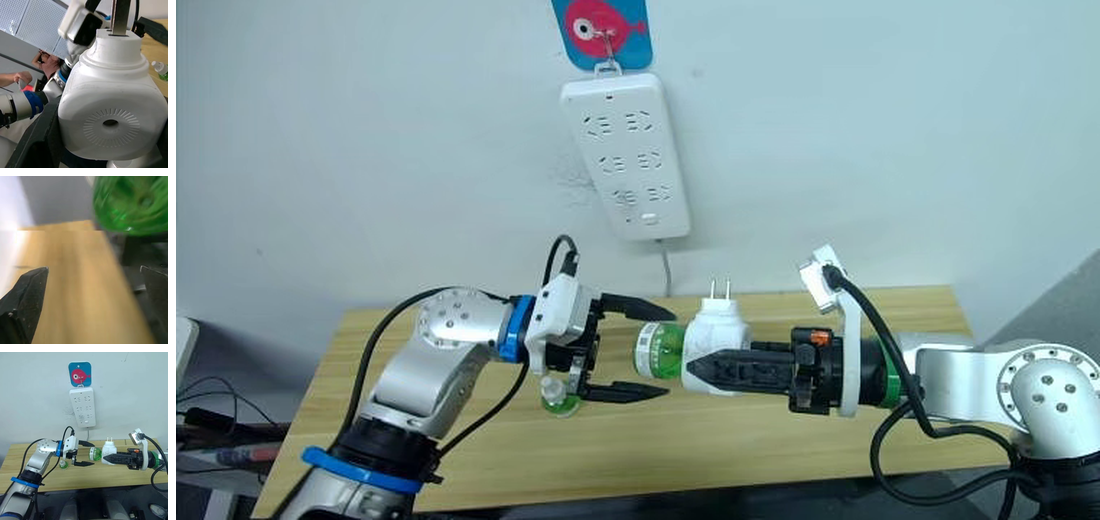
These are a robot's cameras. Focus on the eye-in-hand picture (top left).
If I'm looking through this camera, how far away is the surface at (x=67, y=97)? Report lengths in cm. 6.3 cm
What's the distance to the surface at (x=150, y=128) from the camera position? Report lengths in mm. 68 mm
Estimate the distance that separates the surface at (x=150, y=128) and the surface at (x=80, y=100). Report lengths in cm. 3.9 cm
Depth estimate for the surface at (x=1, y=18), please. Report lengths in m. 1.216 m
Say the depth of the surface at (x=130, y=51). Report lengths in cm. 6.1 cm
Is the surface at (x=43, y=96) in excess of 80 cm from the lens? no
